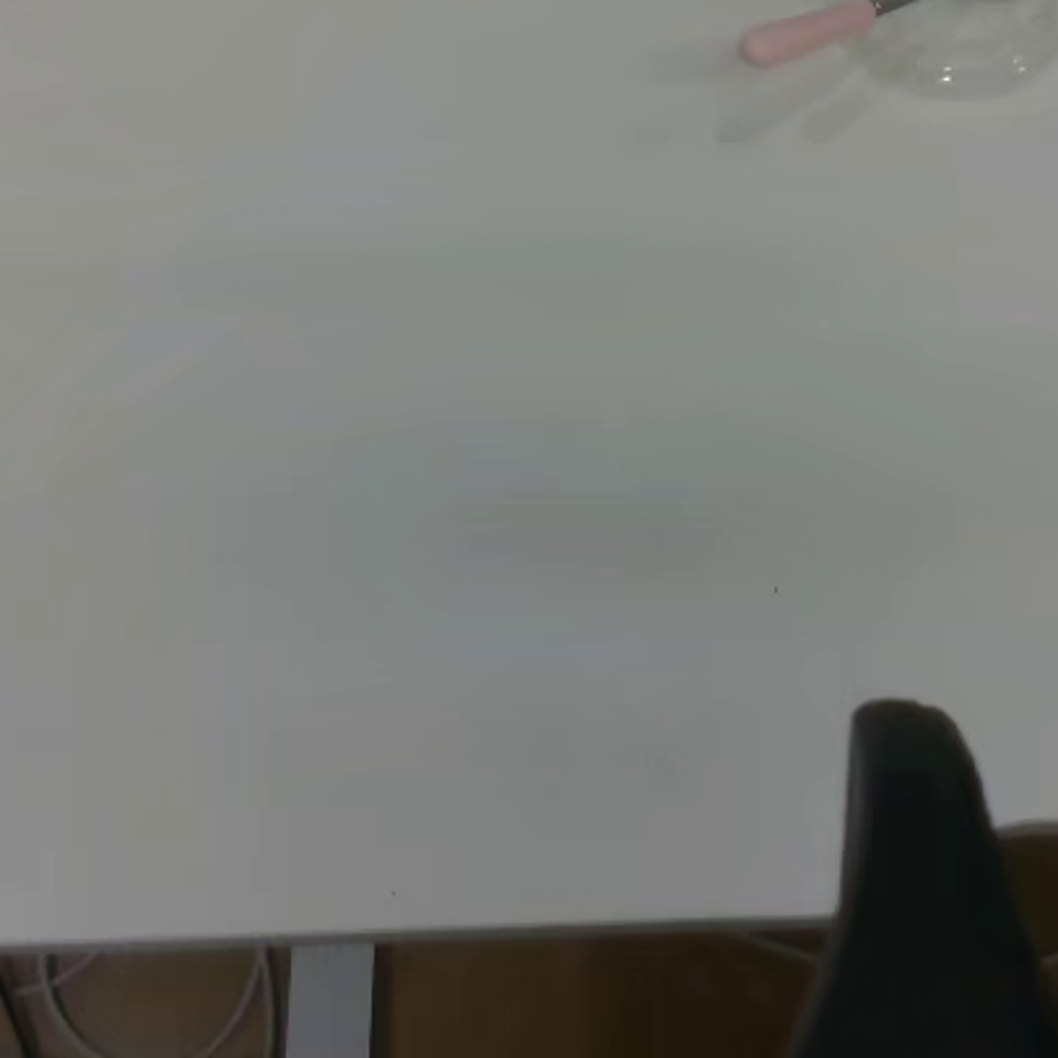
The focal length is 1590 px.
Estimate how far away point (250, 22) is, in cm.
57.7
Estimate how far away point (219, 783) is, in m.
0.463
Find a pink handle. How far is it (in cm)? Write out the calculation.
Location: (775, 42)
Opposite edges: (743, 53), (873, 9)
Size in the image = √((873 - 743)² + (53 - 9)²) = 137 px
True size ≈ 5.1 cm
Distance = focal length × true size / size in the image = 1590 × 5.1 / 137 = 59.2 cm
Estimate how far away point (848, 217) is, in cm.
54.6
